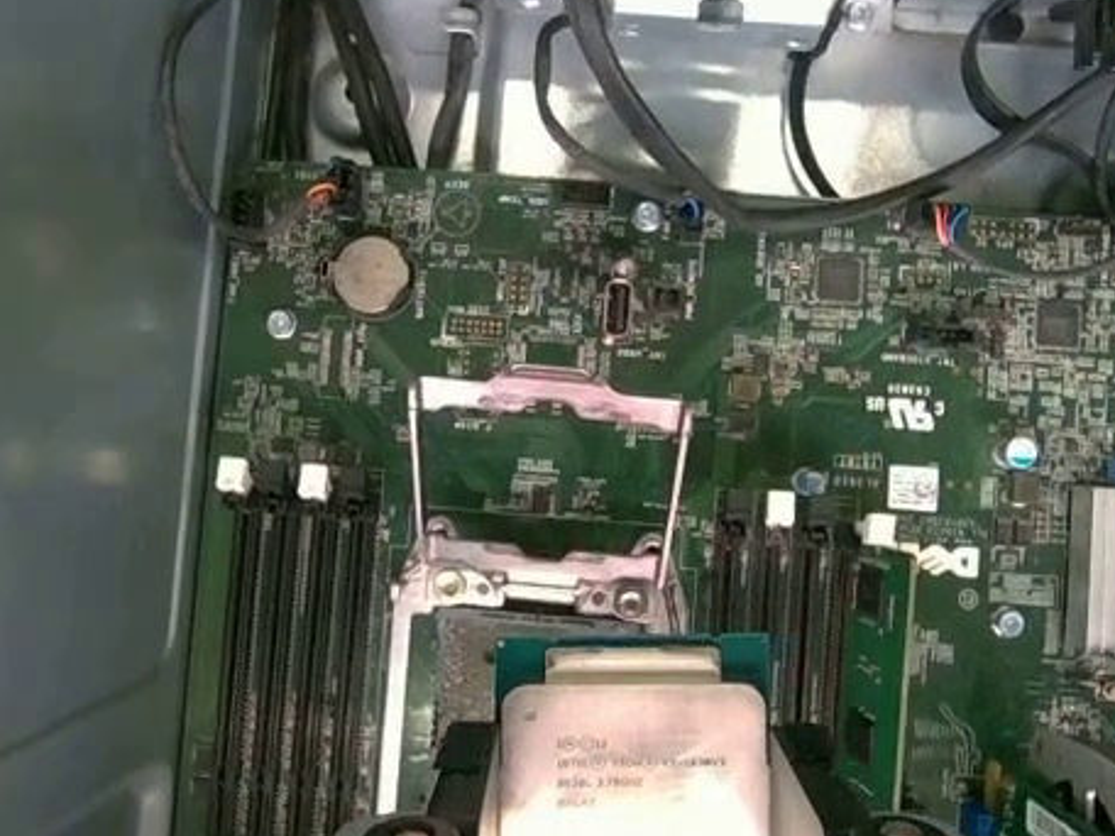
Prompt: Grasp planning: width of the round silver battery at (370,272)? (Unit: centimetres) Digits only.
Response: 2.3

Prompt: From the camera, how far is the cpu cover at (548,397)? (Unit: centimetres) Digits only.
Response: 24.8

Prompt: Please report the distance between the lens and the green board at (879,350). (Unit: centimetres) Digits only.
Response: 25.4

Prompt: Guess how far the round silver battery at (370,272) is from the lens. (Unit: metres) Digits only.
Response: 0.252

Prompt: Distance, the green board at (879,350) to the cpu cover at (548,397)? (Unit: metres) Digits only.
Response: 0.087

